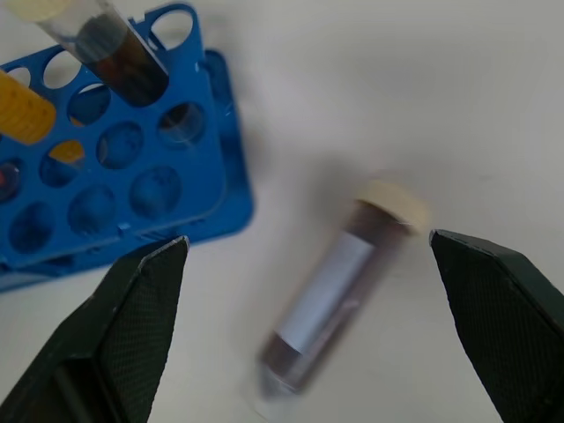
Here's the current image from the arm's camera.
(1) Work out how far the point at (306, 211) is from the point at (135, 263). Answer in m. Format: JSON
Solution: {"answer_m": 0.126}
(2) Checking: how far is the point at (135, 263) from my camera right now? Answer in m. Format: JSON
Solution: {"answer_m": 0.073}
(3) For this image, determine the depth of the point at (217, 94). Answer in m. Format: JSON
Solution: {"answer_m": 0.196}
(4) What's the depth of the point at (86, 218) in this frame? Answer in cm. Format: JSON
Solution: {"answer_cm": 17.0}
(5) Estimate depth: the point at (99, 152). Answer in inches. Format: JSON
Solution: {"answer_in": 7.0}
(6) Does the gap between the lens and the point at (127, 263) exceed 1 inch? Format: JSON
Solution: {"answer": true}
